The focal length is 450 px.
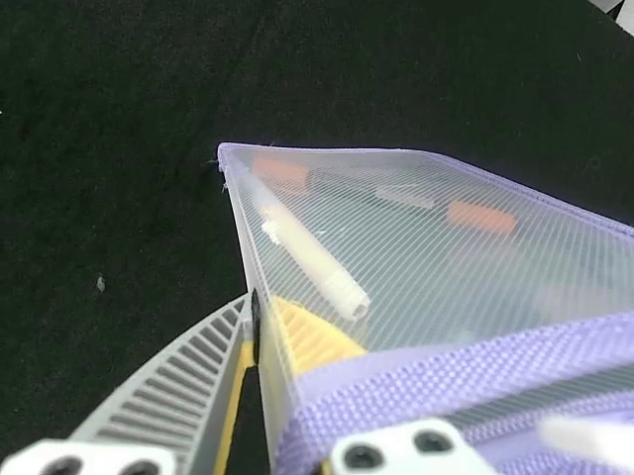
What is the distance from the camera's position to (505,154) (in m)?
0.33

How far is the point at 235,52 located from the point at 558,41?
24.3 centimetres

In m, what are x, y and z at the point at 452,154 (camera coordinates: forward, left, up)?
(0.318, -0.096, 0.058)

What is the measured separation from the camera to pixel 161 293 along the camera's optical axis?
25.9 cm

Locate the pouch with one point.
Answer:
(426, 257)

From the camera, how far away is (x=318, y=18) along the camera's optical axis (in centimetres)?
30.1

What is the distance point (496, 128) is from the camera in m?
0.33

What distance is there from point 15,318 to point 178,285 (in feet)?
0.27

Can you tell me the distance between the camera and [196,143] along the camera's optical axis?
0.904 feet

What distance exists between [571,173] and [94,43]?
33.2 centimetres

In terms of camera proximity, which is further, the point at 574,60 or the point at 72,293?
the point at 574,60

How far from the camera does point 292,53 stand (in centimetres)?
29.5

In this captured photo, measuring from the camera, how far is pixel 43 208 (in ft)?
0.79

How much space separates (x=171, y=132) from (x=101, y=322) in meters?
0.12

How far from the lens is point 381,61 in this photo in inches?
12.22

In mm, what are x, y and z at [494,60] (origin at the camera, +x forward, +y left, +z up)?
(328, -129, 129)
